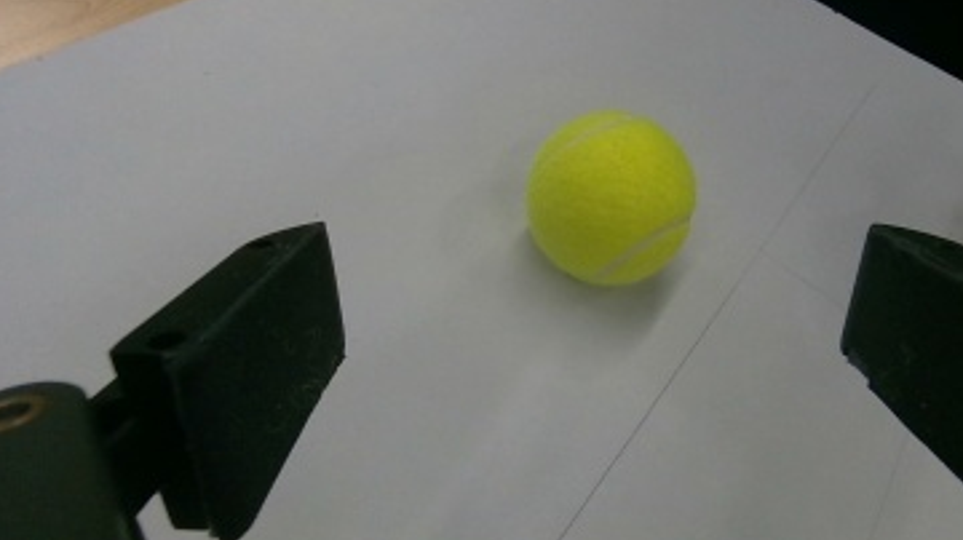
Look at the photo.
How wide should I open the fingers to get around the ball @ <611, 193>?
Something like 6.1cm.

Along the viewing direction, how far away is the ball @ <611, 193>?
Approximately 19.9cm.

